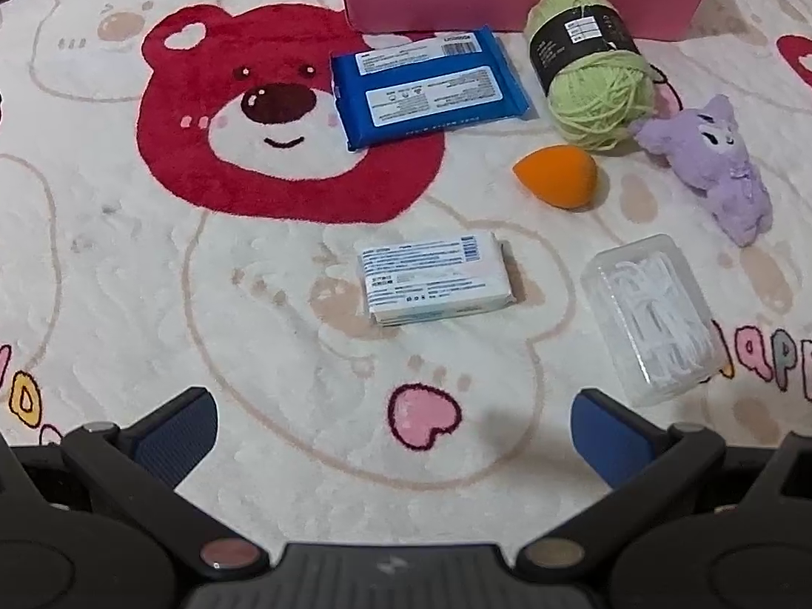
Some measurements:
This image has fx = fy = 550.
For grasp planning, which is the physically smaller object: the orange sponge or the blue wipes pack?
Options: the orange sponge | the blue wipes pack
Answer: the orange sponge
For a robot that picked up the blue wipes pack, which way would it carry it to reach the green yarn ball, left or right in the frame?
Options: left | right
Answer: right
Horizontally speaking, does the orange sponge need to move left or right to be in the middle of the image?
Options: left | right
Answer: left
